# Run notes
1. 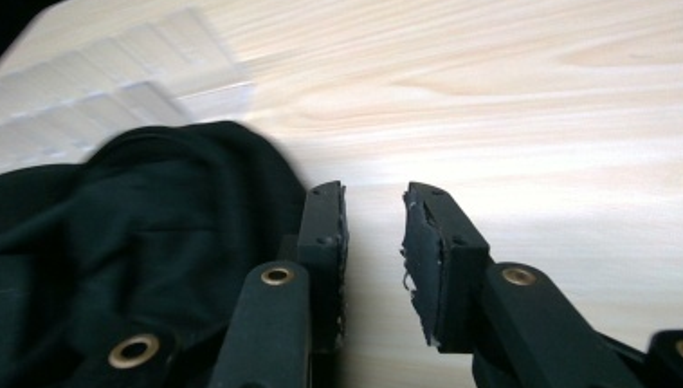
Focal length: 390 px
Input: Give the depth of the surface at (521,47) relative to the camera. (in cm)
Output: 21.0 cm
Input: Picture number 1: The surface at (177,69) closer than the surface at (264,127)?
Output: no
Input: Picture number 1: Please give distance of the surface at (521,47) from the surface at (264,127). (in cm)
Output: 16.1 cm
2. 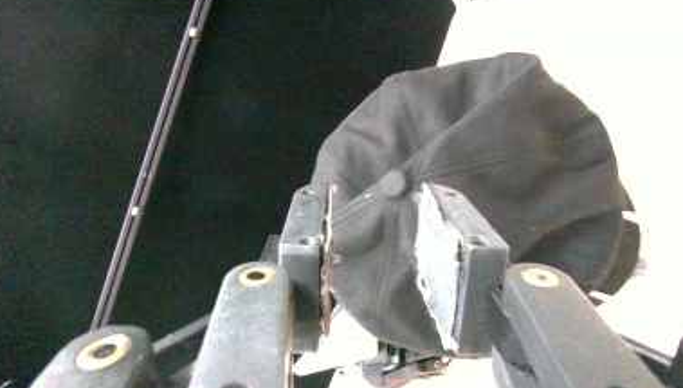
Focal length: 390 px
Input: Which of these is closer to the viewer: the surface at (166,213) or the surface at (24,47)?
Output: the surface at (24,47)
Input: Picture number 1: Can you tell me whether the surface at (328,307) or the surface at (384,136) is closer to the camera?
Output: the surface at (328,307)
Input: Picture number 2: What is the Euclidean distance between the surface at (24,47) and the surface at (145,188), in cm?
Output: 43.9 cm
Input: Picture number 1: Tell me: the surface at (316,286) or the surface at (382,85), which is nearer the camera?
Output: the surface at (316,286)
